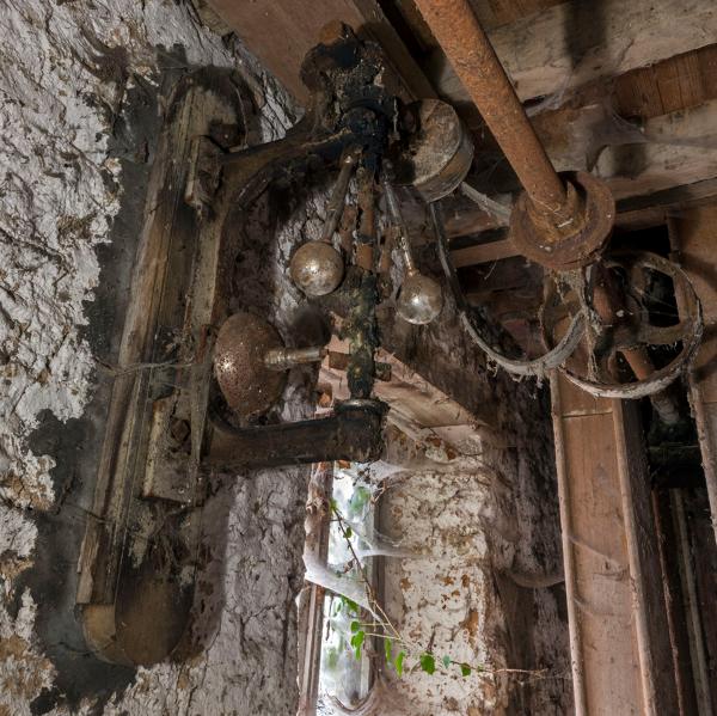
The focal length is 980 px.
[request] What's the z-distance of the spoked wheel from the camera?
[reply] About 7.0 ft
[request] Does the metal rod @ (338, 196) measure less than 0.03 ft from side to side? Answer yes or no.
[reply] No
[request] need width of the spoked wheel
[reply] About 1.2 ft
